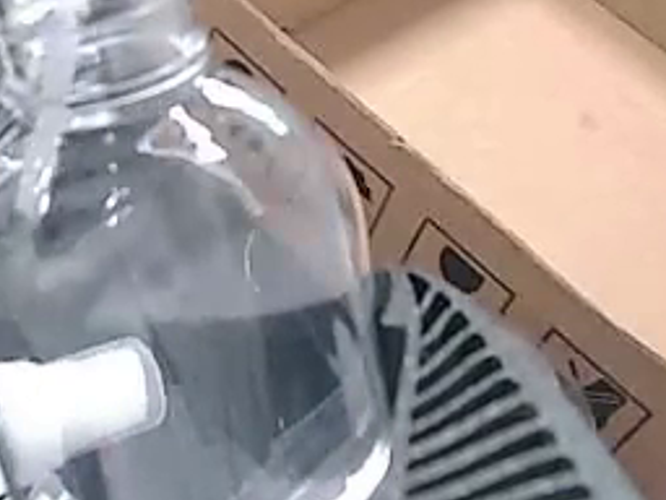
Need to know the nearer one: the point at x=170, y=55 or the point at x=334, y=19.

point at x=170, y=55

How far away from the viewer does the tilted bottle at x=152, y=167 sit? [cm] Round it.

11

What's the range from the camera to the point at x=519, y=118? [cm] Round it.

33

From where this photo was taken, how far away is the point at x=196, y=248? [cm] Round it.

11

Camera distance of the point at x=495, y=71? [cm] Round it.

34

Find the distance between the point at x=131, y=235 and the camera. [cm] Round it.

11

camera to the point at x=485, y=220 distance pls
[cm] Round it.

24

